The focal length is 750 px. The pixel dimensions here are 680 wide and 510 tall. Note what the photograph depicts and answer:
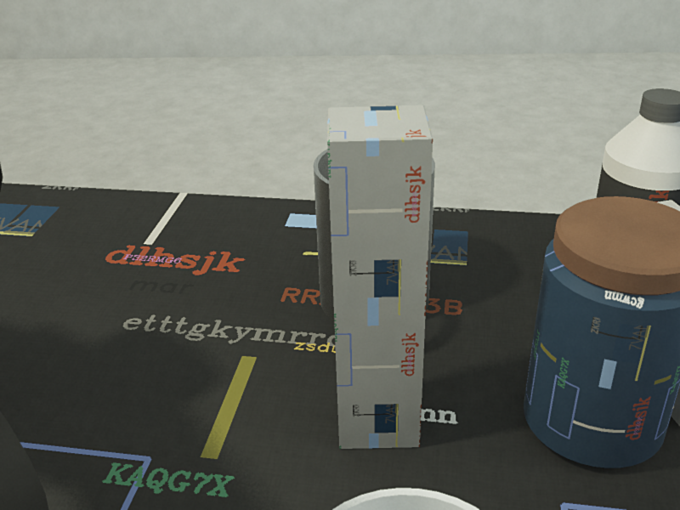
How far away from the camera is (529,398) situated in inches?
16.96

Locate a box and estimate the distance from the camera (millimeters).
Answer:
(379,269), 366 millimeters

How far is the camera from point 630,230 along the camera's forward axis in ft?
1.23

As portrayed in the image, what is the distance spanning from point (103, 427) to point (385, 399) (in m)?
0.17

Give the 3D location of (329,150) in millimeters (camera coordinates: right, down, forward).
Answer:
(-5, -46, 332)

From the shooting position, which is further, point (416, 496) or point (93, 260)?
point (93, 260)

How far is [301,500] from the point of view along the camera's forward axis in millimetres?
405

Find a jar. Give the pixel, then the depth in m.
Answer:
[607,332], 0.364 m

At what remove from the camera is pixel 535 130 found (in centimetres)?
248.0

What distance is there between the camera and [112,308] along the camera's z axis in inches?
21.83

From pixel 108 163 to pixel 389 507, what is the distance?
223.8 centimetres

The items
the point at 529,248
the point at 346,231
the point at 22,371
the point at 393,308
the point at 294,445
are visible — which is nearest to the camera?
the point at 346,231

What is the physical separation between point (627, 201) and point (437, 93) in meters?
2.46

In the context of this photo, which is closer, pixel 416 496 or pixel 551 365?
pixel 416 496

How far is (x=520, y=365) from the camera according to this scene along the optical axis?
1.608 ft

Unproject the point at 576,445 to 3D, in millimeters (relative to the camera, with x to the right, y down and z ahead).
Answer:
(128, 104, 408)

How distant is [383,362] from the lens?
398 millimetres

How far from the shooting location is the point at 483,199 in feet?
6.88

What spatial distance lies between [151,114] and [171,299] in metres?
2.26
